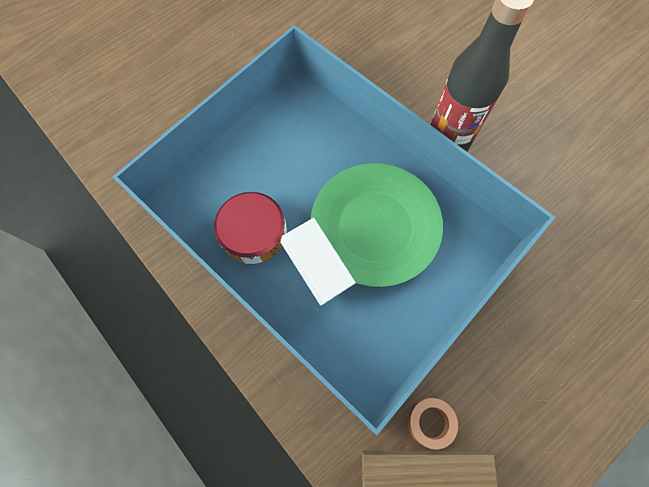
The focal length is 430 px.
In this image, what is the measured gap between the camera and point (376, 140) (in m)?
0.590

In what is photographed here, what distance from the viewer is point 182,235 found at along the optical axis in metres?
0.549

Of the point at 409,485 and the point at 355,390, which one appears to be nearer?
the point at 409,485

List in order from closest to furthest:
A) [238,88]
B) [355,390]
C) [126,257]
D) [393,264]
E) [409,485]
1. [409,485]
2. [355,390]
3. [393,264]
4. [238,88]
5. [126,257]

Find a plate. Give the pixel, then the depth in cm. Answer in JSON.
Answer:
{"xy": [380, 222], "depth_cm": 54.7}

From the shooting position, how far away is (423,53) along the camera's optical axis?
63.9 cm

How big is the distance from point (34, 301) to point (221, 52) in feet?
2.384

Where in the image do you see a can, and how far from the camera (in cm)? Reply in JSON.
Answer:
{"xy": [250, 227], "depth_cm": 51.4}

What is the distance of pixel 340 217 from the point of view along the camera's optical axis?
0.549 metres

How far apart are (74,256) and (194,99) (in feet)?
2.857

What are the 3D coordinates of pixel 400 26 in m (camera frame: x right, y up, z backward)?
(0.115, 0.330, -0.656)

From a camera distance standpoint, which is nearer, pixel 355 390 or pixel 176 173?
pixel 355 390

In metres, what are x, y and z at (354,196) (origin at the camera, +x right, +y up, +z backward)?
(0.038, 0.061, -0.557)

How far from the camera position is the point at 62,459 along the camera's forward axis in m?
0.666

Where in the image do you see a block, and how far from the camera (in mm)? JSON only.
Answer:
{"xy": [317, 261], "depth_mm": 478}

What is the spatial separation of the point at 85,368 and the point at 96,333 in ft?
0.748

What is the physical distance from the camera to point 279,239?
0.512m

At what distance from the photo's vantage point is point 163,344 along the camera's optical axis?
1172mm

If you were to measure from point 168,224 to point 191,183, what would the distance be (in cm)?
6.3

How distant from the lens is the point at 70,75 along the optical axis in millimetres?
635
